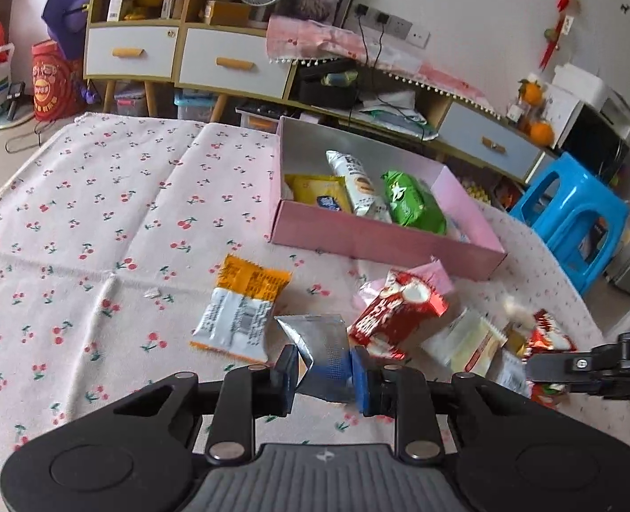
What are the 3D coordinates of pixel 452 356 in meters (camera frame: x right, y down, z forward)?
(0.108, 0.078, 0.237)

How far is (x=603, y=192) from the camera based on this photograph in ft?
2.410

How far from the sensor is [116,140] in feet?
1.141

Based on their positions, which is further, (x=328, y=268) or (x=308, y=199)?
(x=308, y=199)

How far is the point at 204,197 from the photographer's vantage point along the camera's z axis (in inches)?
12.08

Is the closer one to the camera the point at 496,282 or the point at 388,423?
the point at 388,423

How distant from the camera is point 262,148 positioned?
0.410m

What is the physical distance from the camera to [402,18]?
1.018m

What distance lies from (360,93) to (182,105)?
626 mm

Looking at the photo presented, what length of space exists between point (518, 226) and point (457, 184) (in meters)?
0.192

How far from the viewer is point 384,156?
0.438 m

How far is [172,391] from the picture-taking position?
0.265ft

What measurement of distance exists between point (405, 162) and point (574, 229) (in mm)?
1084

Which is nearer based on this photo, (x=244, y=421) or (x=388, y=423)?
(x=244, y=421)

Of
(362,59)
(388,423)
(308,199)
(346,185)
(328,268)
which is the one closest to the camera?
(388,423)

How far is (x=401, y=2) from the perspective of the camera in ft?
3.178

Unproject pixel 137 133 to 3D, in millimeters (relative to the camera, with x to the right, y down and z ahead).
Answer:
(-233, -163, 370)

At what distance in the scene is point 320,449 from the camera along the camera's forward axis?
0.191 feet

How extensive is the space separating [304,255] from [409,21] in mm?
1245

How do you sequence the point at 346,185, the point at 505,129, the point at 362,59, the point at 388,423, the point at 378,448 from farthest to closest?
1. the point at 505,129
2. the point at 362,59
3. the point at 346,185
4. the point at 388,423
5. the point at 378,448

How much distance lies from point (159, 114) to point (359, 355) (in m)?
1.265

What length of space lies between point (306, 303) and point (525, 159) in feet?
4.290

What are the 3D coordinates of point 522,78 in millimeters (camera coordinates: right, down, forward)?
(912, -811, 1109)
